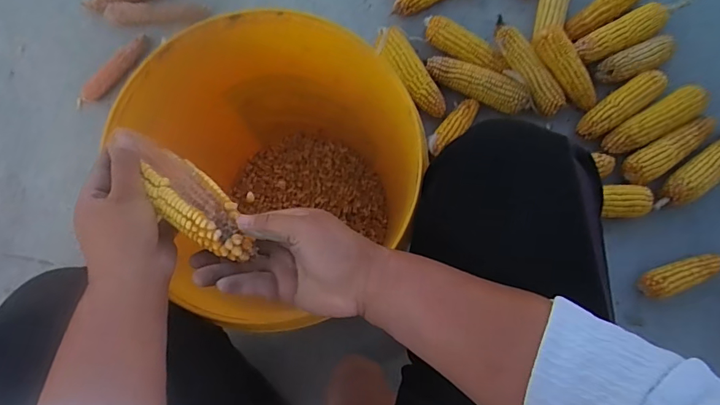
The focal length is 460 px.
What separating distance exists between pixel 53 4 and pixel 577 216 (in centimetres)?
93.3

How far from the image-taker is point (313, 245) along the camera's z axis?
12.57 inches

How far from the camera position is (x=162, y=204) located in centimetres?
35.2

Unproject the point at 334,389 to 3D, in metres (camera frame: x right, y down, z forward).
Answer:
(-0.035, 0.257, 0.626)

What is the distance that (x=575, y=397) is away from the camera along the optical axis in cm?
26.0

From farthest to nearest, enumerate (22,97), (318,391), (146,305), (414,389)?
(22,97)
(318,391)
(414,389)
(146,305)

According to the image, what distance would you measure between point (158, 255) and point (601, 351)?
30.9cm

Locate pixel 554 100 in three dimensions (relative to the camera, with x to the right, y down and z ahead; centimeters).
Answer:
(31.4, -16.4, 74.0)

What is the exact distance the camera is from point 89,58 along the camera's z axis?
79.9 centimetres

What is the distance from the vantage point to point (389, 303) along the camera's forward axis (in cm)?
31.8

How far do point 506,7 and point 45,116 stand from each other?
2.691 ft

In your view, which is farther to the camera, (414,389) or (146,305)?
(414,389)

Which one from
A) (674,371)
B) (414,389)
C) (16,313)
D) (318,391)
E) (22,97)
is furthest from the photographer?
(22,97)

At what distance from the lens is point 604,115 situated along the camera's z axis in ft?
2.430

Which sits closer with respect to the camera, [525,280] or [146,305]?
[146,305]

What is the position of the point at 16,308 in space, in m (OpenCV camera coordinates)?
(-0.276, 0.085, 0.367)

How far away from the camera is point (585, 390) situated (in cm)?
25.9

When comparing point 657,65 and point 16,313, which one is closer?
point 16,313

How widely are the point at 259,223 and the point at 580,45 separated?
67.6 cm

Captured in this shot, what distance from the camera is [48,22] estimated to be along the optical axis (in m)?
0.818

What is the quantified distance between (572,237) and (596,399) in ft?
0.463

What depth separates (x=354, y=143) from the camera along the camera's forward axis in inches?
29.34
